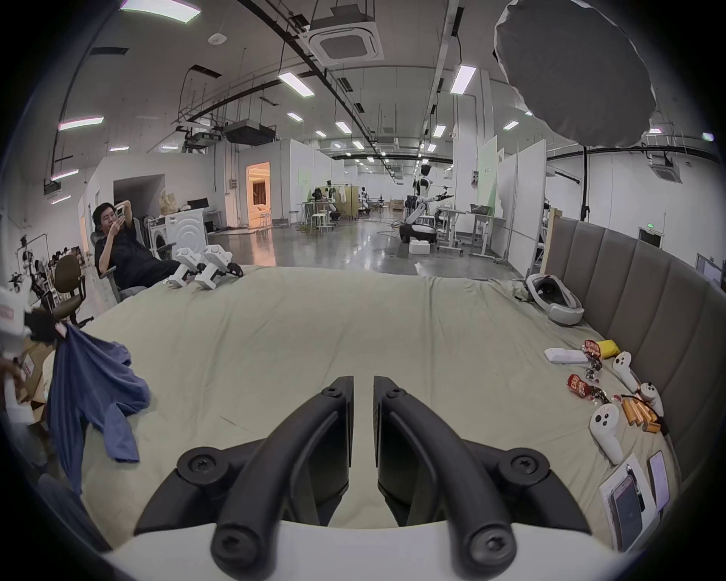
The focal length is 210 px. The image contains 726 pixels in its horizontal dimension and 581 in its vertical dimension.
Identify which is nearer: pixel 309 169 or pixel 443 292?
pixel 443 292

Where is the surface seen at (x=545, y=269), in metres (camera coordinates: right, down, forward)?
(0.881, -0.102, 0.793)

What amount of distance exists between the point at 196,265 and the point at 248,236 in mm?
5181

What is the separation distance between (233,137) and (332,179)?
3.702 meters

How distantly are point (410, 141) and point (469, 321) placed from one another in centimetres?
773.9

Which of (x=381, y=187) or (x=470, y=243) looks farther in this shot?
(x=381, y=187)

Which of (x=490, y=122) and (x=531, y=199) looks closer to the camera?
(x=531, y=199)

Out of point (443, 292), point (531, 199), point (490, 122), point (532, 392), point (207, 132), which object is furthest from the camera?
point (207, 132)

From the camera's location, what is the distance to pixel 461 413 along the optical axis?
301 millimetres

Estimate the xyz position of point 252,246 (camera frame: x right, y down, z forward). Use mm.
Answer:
(-2385, -949, 4175)

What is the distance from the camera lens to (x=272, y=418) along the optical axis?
286mm

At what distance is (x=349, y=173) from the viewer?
660.6cm

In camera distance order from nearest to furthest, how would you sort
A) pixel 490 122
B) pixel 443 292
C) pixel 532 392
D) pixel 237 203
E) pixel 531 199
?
pixel 532 392 < pixel 443 292 < pixel 531 199 < pixel 490 122 < pixel 237 203

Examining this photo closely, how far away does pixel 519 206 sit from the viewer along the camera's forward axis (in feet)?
7.890

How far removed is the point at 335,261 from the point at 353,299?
2.441 m

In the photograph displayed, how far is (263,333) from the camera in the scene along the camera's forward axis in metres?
0.503

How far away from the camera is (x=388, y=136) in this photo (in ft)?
20.872

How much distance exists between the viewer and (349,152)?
6470mm

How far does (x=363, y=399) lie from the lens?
33.9 centimetres

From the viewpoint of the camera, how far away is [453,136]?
464.9cm

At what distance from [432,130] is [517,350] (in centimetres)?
777.5

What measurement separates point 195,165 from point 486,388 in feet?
27.812

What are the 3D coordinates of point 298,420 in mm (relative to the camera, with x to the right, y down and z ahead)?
(-24, 48, 69)
